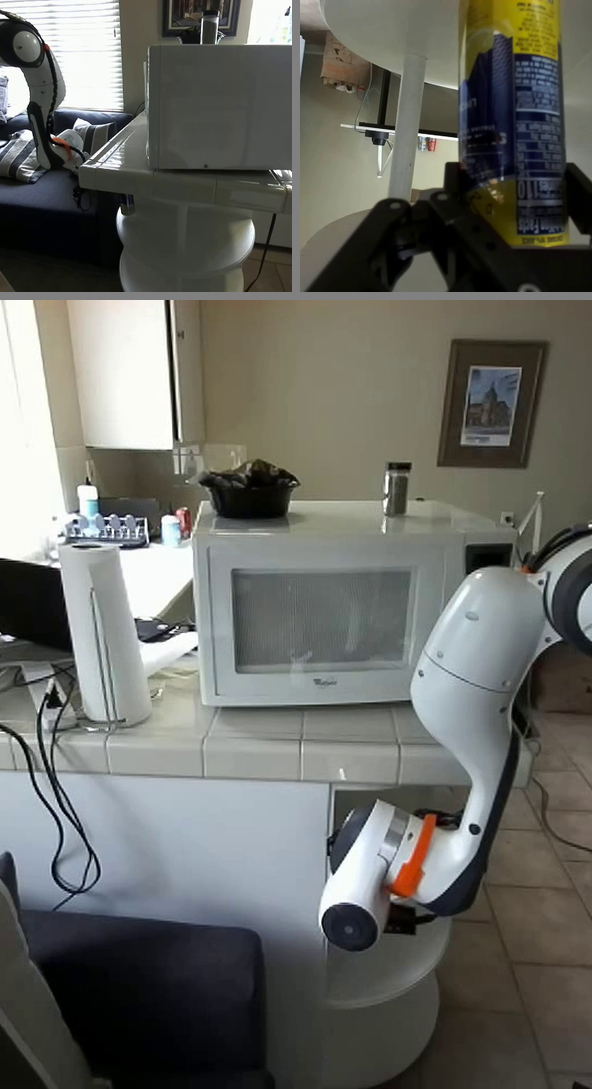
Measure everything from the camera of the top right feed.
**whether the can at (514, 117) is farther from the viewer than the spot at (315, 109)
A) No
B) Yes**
A

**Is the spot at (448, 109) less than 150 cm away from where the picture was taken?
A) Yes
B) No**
B

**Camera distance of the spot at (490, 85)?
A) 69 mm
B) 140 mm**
B

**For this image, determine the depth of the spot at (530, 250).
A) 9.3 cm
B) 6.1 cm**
A

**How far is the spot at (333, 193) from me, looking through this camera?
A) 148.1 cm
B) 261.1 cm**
B

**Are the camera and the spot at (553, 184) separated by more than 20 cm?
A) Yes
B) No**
B

